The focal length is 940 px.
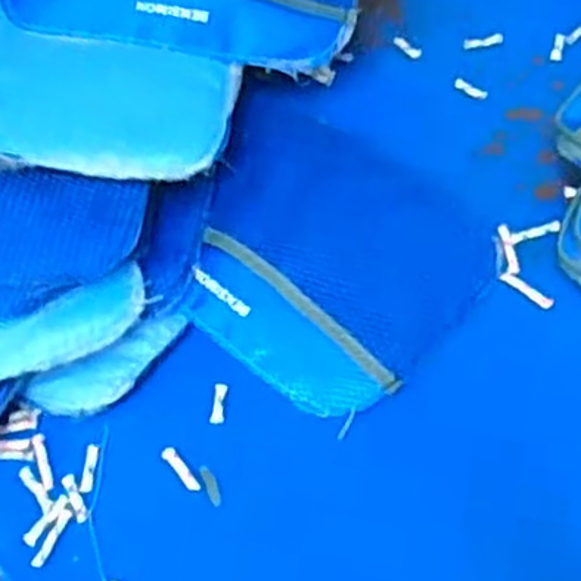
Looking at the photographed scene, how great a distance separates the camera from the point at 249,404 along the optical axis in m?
0.459

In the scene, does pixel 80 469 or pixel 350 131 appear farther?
pixel 350 131

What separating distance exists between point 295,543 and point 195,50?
0.280m

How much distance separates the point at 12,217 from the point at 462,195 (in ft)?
0.783

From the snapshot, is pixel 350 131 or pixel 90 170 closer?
pixel 90 170

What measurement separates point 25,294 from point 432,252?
208 mm

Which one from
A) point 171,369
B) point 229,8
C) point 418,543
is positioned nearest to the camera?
point 418,543

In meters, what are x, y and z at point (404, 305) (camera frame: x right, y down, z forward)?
(0.059, 0.008, 0.480)

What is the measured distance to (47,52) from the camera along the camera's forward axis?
52.3 cm

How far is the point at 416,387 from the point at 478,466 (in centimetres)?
4.8

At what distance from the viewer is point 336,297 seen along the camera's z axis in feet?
1.573

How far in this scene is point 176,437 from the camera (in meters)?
0.451

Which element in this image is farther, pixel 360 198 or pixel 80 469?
pixel 360 198

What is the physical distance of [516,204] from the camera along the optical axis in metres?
0.518

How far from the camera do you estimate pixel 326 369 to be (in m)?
0.461

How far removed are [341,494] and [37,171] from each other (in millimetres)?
218

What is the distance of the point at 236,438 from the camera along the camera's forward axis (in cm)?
45.0

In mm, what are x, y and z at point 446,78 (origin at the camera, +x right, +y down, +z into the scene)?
(98, -133, 593)

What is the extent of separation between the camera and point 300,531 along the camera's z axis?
1.401 ft

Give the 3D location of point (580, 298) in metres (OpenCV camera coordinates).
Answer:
(0.147, 0.004, 0.473)

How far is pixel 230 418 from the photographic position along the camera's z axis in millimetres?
457

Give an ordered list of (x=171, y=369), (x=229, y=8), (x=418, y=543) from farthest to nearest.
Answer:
(x=229, y=8) → (x=171, y=369) → (x=418, y=543)

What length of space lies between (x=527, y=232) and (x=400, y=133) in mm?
102
